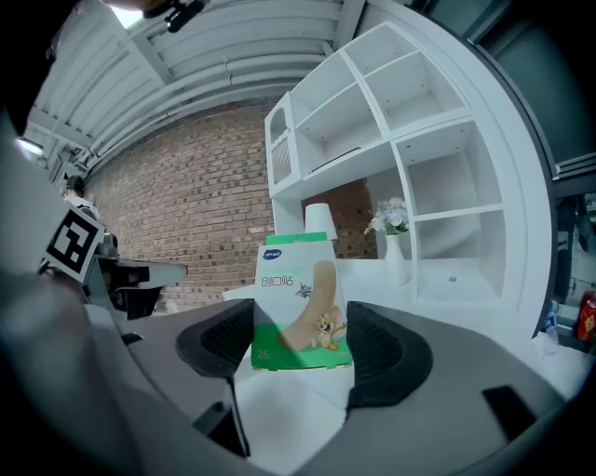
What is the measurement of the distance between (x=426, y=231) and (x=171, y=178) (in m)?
2.045

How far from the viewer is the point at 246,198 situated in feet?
3.629

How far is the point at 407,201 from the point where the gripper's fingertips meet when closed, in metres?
0.420

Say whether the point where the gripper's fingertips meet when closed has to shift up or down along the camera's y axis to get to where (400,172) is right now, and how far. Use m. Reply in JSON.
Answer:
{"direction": "up", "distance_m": 0.235}

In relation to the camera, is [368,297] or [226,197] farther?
[226,197]

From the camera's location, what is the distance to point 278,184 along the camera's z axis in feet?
2.569

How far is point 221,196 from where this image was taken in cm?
109.5

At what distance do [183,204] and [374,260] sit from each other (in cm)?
153.6

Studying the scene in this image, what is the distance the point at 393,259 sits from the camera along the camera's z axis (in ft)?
1.599

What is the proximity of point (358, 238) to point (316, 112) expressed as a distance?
95.7cm

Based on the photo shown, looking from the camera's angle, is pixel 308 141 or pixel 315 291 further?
pixel 308 141

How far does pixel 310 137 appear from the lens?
2.368 ft

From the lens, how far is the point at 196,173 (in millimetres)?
1084

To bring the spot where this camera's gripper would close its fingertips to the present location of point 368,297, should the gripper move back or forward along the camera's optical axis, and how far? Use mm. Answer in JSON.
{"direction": "forward", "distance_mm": 331}

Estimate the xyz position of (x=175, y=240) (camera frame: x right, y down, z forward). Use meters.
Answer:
(-1.131, 0.054, 1.063)

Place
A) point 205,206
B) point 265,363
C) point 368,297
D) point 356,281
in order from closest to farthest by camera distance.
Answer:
point 265,363 → point 368,297 → point 356,281 → point 205,206

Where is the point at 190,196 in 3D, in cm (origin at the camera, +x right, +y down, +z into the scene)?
(-97.7, -34.3, 107.7)

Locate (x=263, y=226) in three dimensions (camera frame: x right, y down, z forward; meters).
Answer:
(-0.283, -0.065, 1.110)

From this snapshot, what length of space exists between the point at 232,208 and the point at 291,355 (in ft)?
3.925

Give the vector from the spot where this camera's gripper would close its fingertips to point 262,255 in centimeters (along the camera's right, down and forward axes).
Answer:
(-2.3, -3.6, 0.6)

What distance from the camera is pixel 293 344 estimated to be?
7.7 cm

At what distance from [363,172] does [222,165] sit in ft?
3.784

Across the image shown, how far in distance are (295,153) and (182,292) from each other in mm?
1485

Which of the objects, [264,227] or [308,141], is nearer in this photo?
[308,141]

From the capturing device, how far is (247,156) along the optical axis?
1.112 metres

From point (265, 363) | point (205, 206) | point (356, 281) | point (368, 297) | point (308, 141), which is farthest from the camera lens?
point (205, 206)

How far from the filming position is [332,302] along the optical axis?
91mm
